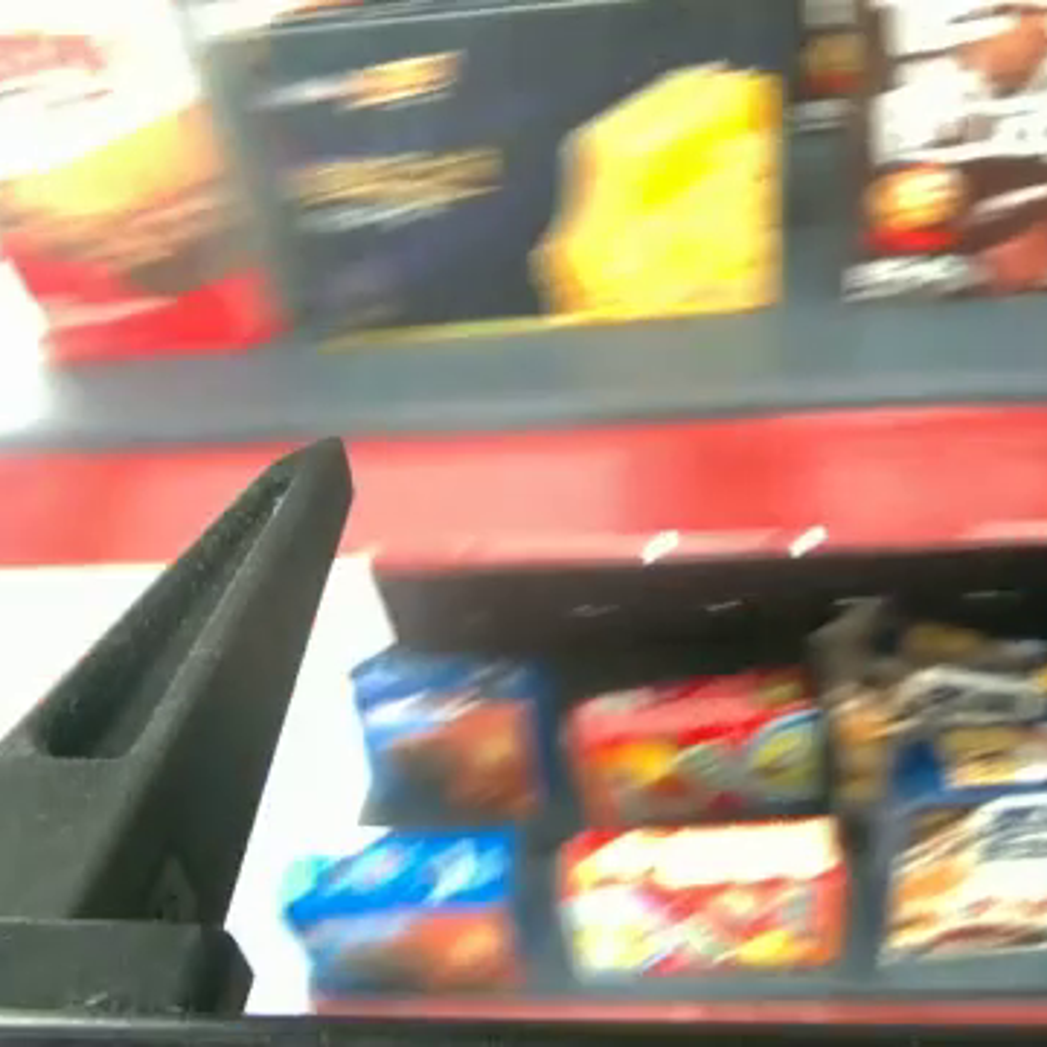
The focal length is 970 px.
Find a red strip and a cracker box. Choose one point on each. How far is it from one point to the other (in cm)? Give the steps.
Red strip: pixel (897, 478), depth ≈ 30.1 cm
Cracker box: pixel (696, 900), depth ≈ 54.7 cm
Difference across the image ≈ 22.9 cm
Depth difference = 54.7 - 30.1 = 24.6 cm
Distance = √(difference across the image² + depth difference²) = √(22.9² + 24.6²) = 33.6 cm
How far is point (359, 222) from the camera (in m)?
0.330
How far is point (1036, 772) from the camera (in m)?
0.492
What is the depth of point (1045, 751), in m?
0.505
